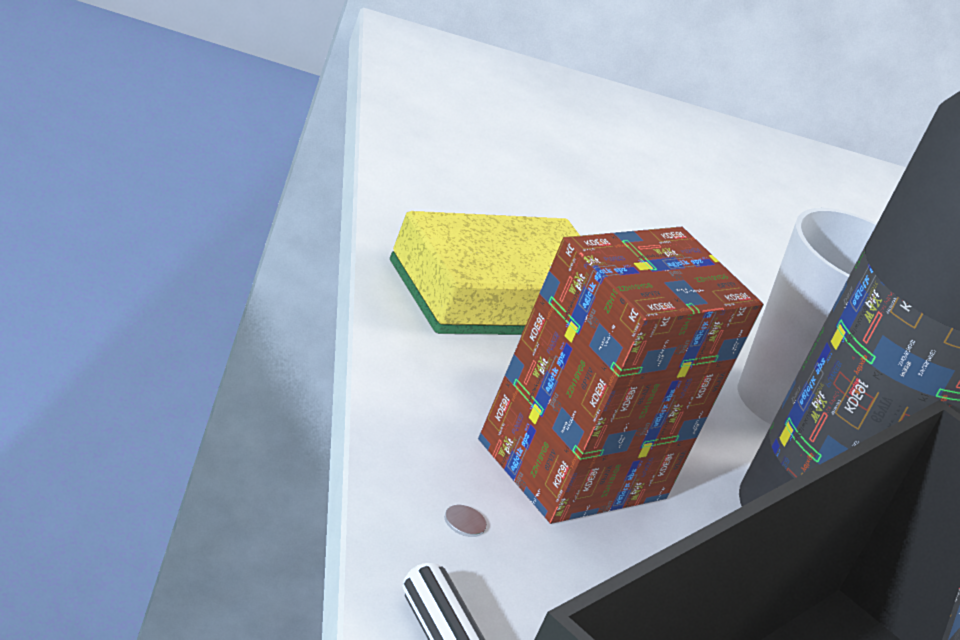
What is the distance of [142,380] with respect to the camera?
2.46m

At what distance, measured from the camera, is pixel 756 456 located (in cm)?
99.3

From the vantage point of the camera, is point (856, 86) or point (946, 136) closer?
point (946, 136)

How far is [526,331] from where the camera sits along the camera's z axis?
0.93m

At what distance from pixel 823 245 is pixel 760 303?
176 millimetres

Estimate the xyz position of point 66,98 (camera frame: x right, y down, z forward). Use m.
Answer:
(-0.641, -0.343, 2.975)

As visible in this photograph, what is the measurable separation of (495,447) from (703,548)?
8.55 inches

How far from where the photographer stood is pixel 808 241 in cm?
106.5

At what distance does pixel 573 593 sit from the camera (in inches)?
35.03

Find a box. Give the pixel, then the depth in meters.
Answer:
(617,370), 0.878 meters

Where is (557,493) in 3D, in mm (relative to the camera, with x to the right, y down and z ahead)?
(37, 83, 919)

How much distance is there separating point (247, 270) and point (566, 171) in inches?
61.53

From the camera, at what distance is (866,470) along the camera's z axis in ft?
2.82

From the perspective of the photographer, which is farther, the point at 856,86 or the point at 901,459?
the point at 856,86

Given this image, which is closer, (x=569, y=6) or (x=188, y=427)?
(x=569, y=6)

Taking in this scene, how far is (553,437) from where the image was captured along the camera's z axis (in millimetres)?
918

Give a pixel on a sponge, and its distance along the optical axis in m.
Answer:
(476, 267), 1.033 m

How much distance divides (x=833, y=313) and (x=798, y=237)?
9.3cm

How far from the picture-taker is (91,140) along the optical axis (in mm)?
2898
